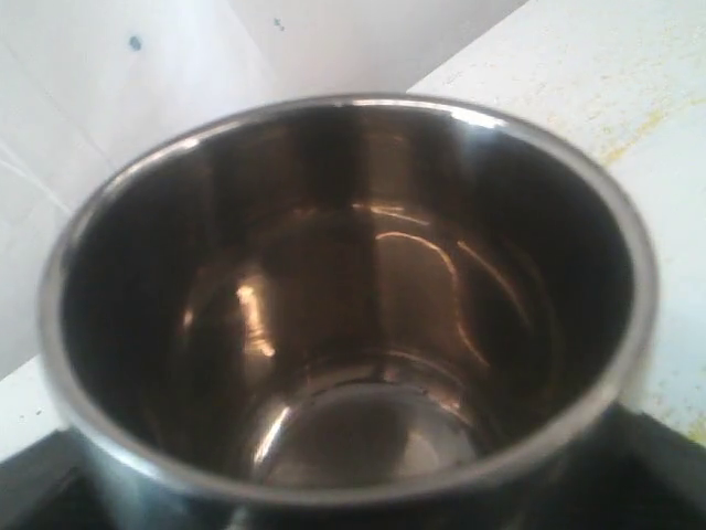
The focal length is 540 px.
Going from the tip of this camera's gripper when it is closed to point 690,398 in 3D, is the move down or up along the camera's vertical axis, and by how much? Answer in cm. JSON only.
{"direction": "down", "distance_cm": 2.2}

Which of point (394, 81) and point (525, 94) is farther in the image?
point (394, 81)

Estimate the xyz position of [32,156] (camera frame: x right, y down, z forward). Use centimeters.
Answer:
(-25.4, -6.7, 43.6)

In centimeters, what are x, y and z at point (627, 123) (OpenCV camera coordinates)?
(16.2, -6.9, 32.2)

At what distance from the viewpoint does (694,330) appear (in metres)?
0.207

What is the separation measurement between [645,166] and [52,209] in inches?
17.29

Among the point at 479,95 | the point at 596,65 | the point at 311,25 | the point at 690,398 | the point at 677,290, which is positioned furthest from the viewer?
the point at 311,25

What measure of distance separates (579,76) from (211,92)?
11.51 inches

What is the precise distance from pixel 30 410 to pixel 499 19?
0.524 metres

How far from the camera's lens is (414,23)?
1.672 ft

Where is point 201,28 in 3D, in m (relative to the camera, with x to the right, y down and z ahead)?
(-0.122, -0.172, 0.444)

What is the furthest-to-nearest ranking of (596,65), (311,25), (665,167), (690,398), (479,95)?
(311,25)
(479,95)
(596,65)
(665,167)
(690,398)

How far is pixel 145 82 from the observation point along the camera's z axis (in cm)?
44.5

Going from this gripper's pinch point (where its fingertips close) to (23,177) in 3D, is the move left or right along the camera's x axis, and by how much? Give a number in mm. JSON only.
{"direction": "left", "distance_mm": 264}

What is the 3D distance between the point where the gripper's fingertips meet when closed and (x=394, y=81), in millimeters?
444

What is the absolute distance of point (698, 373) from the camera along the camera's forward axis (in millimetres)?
193

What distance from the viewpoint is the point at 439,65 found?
0.534 metres

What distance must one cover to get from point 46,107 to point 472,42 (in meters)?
0.374

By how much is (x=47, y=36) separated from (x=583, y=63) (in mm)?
394

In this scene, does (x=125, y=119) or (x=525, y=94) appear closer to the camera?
(x=525, y=94)

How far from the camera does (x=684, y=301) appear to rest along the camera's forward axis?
0.715ft

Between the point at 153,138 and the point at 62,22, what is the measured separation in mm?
105

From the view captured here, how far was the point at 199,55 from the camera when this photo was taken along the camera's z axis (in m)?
0.452

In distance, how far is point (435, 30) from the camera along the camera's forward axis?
0.521 m

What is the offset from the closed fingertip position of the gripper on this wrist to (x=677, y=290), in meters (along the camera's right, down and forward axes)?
(0.131, -0.011, 0.103)

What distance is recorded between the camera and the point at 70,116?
0.435 m

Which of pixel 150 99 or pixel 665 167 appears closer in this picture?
pixel 665 167
